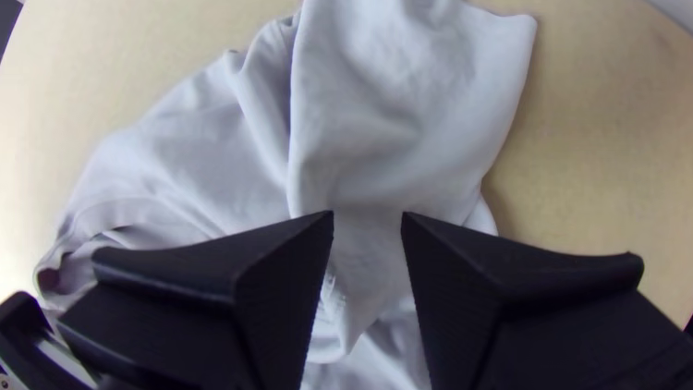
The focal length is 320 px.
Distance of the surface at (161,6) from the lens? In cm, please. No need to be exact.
20 cm.
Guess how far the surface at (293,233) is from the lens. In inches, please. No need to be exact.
3 in.
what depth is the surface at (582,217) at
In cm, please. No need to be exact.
18 cm.
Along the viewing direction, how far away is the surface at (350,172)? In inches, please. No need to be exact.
6 in.
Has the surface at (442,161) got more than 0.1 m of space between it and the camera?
Yes.
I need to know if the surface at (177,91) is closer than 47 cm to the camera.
Yes.
